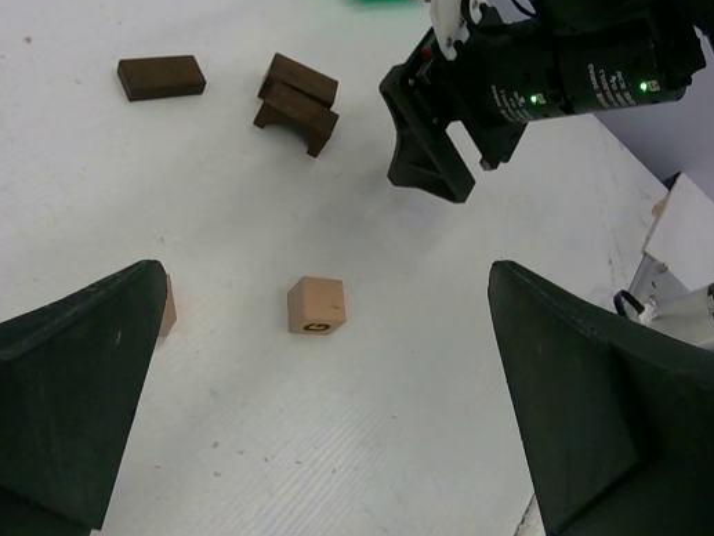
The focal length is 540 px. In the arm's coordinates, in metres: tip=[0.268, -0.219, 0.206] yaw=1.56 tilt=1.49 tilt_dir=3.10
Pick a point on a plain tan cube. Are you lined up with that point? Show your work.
Plain tan cube: pixel (316, 301)
Where the gripper would land if it went straight down: (185, 457)
Offset right in the image ≈ 0.063 m
Offset up in the image ≈ 0.096 m
Image right, in the arm's axes = (cos(yaw), sin(yaw)) = (cos(1.56), sin(1.56)) = (0.011, 1.000)
Image up, in the arm's axes = (-sin(yaw), cos(yaw)) = (-1.000, 0.011)
Move = offset right × image right + offset up × image up = 0.063 × (0.011, 1.000) + 0.096 × (-1.000, 0.011) = (-0.095, 0.064) m
Goal = tip + move = (0.268, -0.219) + (-0.095, 0.064) = (0.173, -0.155) m
Distance to move = √((-0.095)² + 0.064²) = 0.115 m
Lined up (within 0.02 m)? 0.115 ≥ 0.02, so no
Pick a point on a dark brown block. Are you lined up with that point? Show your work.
Dark brown block: pixel (171, 75)
Where the gripper would land if it went straight down: (185, 457)
Offset right in the image ≈ -0.064 m
Offset up in the image ≈ 0.269 m
Image right, in the arm's axes = (cos(yaw), sin(yaw)) = (cos(1.56), sin(1.56)) = (0.011, 1.000)
Image up, in the arm's axes = (-sin(yaw), cos(yaw)) = (-1.000, 0.011)
Move = offset right × image right + offset up × image up = -0.064 × (0.011, 1.000) + 0.269 × (-1.000, 0.011) = (-0.270, -0.061) m
Goal = tip + move = (0.268, -0.219) + (-0.270, -0.061) = (-0.002, -0.280) m
Distance to move = √((-0.270)² + (-0.061)²) = 0.277 m
Lined up (within 0.02 m)? 0.277 ≥ 0.02, so no
